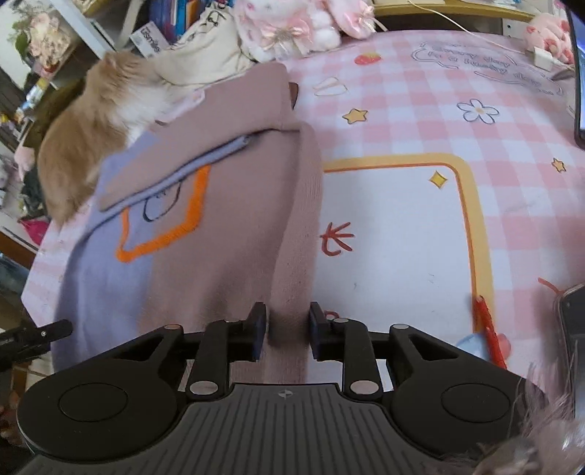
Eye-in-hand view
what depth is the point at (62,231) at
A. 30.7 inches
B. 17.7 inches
B
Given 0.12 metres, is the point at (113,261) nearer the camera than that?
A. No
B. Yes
A
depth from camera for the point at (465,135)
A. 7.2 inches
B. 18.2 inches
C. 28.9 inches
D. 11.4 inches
A
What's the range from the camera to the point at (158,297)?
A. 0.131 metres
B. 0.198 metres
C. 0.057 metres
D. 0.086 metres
B
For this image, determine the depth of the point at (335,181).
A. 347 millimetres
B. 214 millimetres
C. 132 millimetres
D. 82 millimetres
B
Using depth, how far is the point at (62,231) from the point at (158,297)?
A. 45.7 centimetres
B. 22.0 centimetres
A
